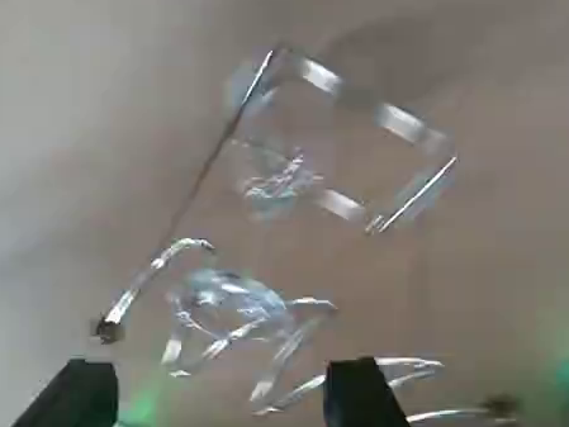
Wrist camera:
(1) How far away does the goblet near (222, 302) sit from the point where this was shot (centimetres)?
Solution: 69.8 cm
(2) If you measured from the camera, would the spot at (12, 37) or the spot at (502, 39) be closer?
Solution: The spot at (502, 39)
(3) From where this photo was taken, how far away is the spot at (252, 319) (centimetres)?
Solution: 71.3 cm
